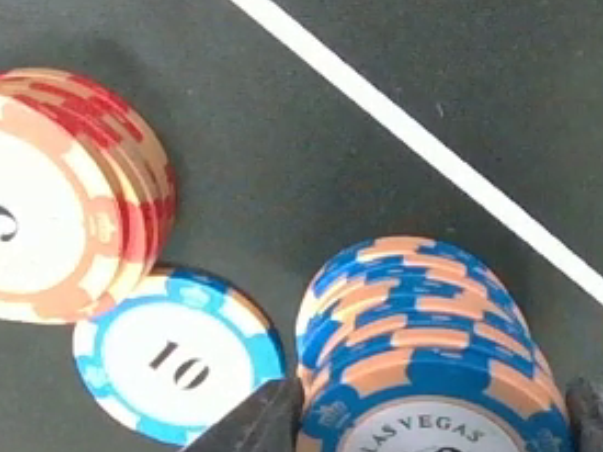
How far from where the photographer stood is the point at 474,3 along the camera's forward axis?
0.14 metres

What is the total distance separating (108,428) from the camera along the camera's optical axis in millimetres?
200

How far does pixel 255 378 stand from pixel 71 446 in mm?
48

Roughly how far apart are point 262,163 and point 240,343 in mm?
36

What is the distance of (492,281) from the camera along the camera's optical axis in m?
0.16

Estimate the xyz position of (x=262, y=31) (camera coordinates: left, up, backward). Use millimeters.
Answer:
(5, 30, -152)

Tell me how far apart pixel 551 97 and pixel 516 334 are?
37mm

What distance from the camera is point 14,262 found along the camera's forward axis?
0.515 ft

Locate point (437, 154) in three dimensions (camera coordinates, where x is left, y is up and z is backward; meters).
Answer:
(-0.023, 0.012, -0.155)

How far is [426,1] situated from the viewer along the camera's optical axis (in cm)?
14.4

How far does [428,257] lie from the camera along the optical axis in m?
0.15

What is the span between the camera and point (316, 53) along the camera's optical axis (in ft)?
0.50

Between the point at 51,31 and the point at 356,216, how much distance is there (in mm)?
56

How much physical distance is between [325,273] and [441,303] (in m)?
0.03

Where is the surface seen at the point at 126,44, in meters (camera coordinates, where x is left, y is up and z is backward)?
(0.027, 0.028, -0.157)

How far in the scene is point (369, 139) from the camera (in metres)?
0.16

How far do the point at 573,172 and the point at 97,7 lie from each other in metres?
0.08

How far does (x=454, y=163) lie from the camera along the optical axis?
0.509ft
